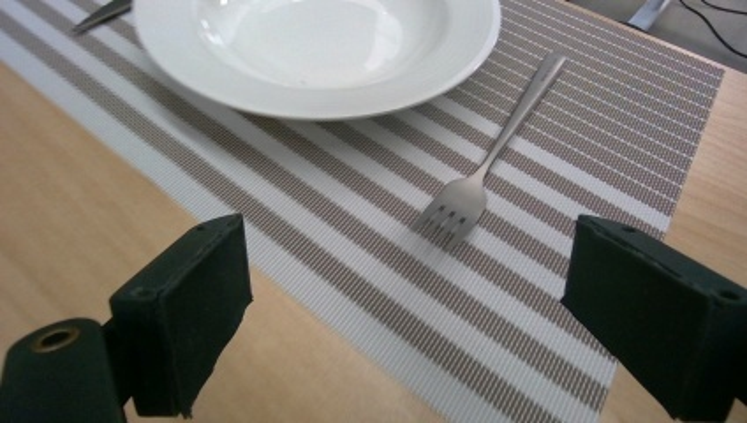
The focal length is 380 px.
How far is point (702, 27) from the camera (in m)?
1.411
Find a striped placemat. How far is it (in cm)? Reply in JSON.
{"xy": [455, 318], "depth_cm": 16.6}
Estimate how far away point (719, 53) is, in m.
1.335
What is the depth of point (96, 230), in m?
0.179
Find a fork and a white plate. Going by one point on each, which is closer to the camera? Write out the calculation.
Fork: pixel (450, 215), depth ≈ 19.2 cm
White plate: pixel (296, 59), depth ≈ 23.7 cm
Compare the depths: 19.2 < 23.7
Closer to the camera: fork
